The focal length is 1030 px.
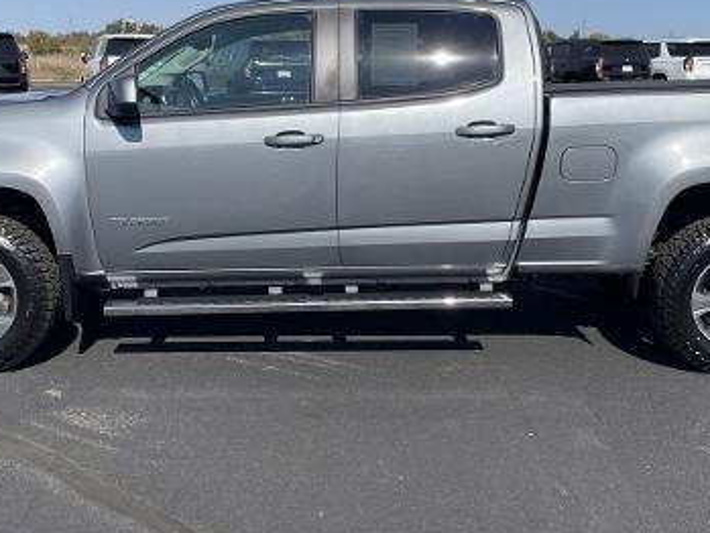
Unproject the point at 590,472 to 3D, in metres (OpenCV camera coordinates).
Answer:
(0.95, 0.83, 4.15)

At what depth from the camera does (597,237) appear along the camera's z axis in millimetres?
5195

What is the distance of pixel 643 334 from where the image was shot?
6106 millimetres

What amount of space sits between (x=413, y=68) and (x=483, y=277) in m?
1.12

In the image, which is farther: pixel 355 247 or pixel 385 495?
pixel 355 247

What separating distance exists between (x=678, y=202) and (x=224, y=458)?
2696mm

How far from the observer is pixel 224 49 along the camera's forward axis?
5236 millimetres

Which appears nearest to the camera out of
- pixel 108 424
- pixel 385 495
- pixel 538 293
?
pixel 385 495

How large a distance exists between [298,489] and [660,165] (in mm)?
2434

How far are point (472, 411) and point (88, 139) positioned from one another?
7.50 ft

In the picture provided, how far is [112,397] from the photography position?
500cm

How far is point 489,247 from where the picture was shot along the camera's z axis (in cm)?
522

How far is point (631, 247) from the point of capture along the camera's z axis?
5176 millimetres

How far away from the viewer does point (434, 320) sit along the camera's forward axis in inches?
246

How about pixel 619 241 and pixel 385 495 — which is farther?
pixel 619 241

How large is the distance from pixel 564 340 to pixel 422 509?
2355 mm

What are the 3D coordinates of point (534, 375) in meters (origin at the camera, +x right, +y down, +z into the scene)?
(0.92, 0.56, 5.32)

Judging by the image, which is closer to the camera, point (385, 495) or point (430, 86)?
point (385, 495)

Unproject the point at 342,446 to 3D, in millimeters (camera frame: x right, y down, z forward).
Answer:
(-51, 764, 4399)

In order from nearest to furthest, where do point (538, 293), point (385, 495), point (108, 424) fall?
1. point (385, 495)
2. point (108, 424)
3. point (538, 293)

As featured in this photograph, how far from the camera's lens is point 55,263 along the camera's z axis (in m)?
5.26

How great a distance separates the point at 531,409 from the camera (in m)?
4.83

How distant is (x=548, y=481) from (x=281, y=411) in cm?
132
